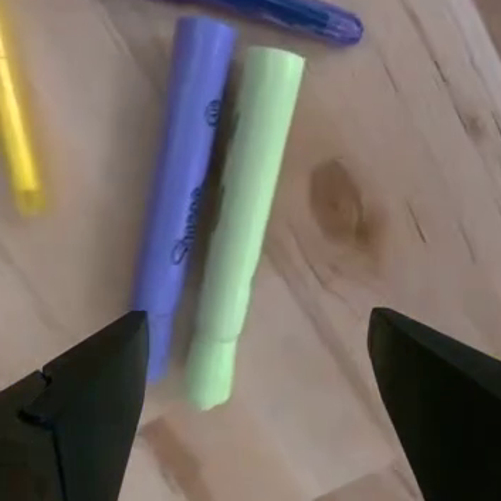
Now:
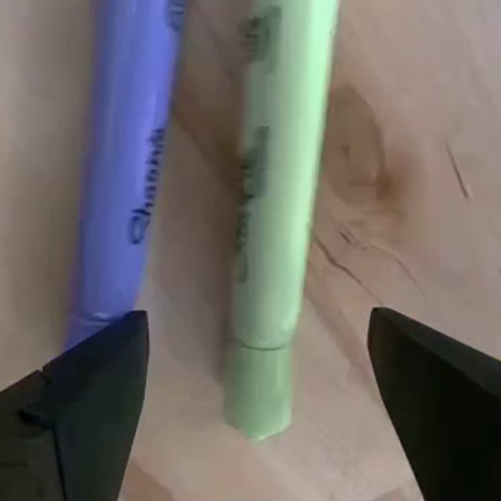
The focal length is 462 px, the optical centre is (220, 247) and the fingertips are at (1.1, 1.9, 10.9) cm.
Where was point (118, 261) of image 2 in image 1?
[163, 276]
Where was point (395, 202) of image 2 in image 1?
[370, 244]
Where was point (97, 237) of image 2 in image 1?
[151, 259]
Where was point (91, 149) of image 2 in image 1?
[152, 200]
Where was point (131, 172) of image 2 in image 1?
[177, 216]
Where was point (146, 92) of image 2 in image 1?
[190, 165]
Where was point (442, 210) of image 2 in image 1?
[406, 251]
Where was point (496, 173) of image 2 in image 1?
[445, 225]
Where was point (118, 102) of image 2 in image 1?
[172, 171]
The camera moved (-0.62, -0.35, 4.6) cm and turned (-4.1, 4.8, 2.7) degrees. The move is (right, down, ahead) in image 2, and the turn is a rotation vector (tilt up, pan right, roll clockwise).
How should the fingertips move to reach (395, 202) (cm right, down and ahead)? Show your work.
Same point in image 1: (370, 244)
Lens distortion: small
Corrected for the turn = (370, 244) rotated by (4.1, -4.8, -2.7) degrees = (328, 205)
Disparity in x = 328 - 395 = -67 px
Pixels from centre = 328 - 220 = 108 px
Depth = (focal length × move right - pixels from centre × move ahead) / disparity = (462 × (-0.62) - 108 × 4.6) / (-67) = (-286.44 - 496.8) / (-67) = -783.24 / (-67) = 11.7 cm
Right of the camera = (x - centre x) × depth / focal length = (395 - 220) × 11.7 / 462 = 4.4 cm
Down from the camera = (y - centre y) × depth / focal length = (202 - 247) × 11.7 / 462 = -1.1 cm
Offset = (right, down, depth) - fingertips = (4.4, -1.1, 11.7) - (1.1, 1.9, 10.9) = (3.3, -3.0, 0.8) cm
Between the fingers? no
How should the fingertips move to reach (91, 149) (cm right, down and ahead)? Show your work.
Same point in image 1: (152, 200)
Lens distortion: small
Corrected for the turn = (152, 200) rotated by (4.1, -4.8, -2.7) degrees = (108, 170)
Disparity in y = 170 - 149 = 21 px
Pixels from centre = 170 - 247 = -77 px
Depth = (focal length × move down - pixels from centre × move ahead) / disparity = (462 × (-0.35) - (-77) × 4.6) / 21 = (-161.7 - (-354.2)) / 21 = 192.5 / 21 = 9.2 cm
Right of the camera = (x - centre x) × depth / focal length = (91 - 220) × 9.2 / 462 = -2.6 cm
Down from the camera = (y - centre y) × depth / focal length = (149 - 247) × 9.2 / 462 = -2.0 cm
Offset = (right, down, depth) - fingertips = (-2.6, -2.0, 9.2) - (1.1, 1.9, 10.9) = (-3.7, -3.9, -1.7) cm
Between the fingers? no
